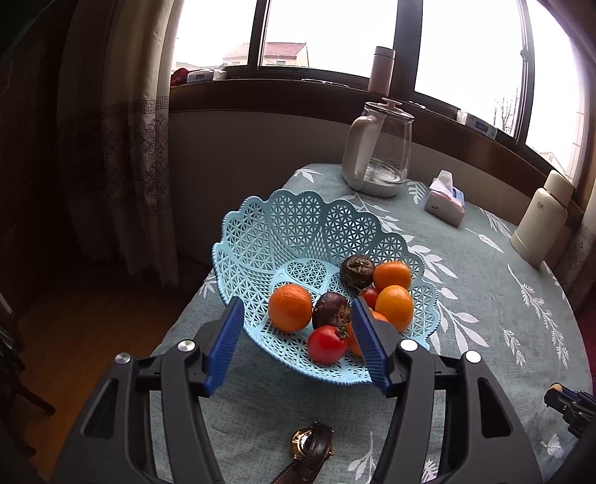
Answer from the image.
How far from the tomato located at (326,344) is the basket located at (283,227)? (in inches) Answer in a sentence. A string stretched from the basket located at (283,227) to the tomato located at (326,344) would measure 5.7 in.
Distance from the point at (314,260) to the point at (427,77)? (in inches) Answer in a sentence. In the real scene, the point at (427,77) and the point at (314,260) are separated by 31.7 in, point to point.
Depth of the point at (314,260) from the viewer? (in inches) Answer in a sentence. The point at (314,260) is at a depth of 10.3 in.
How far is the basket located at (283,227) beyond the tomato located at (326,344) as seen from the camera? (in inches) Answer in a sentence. Compared with the tomato located at (326,344), the basket located at (283,227) is farther from the lens by 4.3 in.
